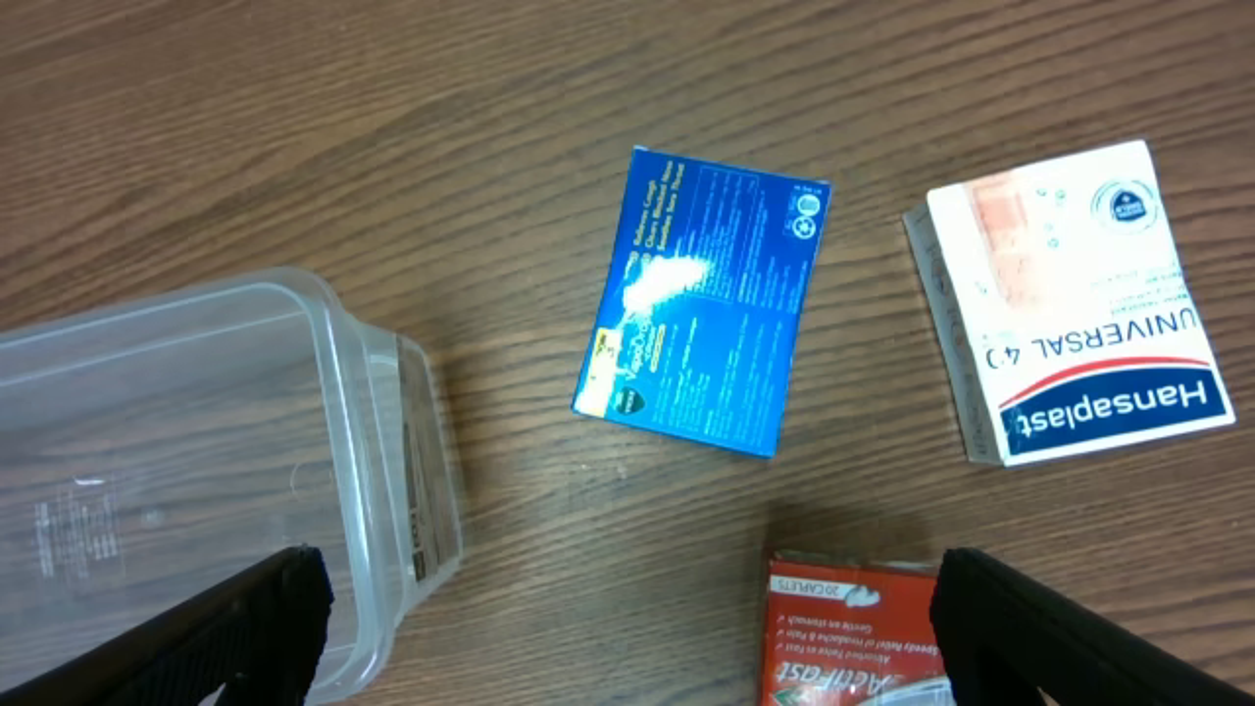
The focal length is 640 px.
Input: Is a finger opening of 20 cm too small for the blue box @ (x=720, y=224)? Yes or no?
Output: no
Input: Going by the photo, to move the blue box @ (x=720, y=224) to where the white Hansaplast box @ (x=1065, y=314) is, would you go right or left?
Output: right
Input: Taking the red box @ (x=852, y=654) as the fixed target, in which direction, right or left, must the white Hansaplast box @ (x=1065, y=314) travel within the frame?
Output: left
